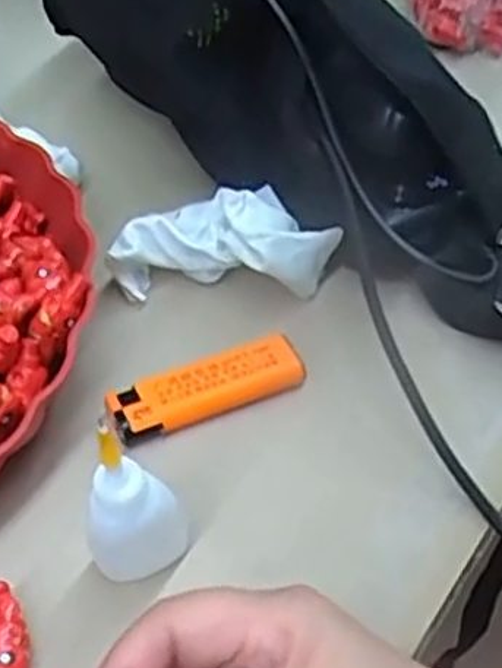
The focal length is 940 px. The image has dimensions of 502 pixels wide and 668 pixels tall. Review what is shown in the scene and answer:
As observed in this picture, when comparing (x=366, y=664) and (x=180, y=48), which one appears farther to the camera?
(x=180, y=48)

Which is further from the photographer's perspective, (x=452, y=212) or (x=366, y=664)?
(x=452, y=212)

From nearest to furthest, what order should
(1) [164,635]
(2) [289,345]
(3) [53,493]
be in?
1. (1) [164,635]
2. (3) [53,493]
3. (2) [289,345]

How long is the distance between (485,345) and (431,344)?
0.88 inches

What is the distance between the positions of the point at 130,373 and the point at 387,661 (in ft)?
0.626

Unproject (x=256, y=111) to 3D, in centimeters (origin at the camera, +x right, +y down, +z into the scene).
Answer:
(0.2, -9.7, 41.9)

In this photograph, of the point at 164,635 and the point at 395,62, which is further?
the point at 395,62

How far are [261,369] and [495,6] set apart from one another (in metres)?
0.268

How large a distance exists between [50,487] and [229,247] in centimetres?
12.8

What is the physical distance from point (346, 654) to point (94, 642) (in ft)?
0.349

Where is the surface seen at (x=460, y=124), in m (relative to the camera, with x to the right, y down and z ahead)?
(0.093, -0.093, 0.433)

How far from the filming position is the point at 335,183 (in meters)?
0.406

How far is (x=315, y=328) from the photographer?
0.408 metres

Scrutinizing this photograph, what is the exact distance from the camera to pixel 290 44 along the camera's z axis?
40.8 centimetres

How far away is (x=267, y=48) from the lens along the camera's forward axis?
412mm

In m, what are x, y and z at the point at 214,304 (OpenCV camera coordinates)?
(-0.017, -0.013, 0.428)

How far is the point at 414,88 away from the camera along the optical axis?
0.411 meters

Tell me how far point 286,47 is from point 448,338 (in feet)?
0.467

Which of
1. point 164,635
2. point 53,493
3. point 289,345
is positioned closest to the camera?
point 164,635

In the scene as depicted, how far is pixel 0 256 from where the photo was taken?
39.0 centimetres

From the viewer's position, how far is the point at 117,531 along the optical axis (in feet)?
0.990

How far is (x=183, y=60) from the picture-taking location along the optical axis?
0.421m

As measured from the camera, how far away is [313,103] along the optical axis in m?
0.411
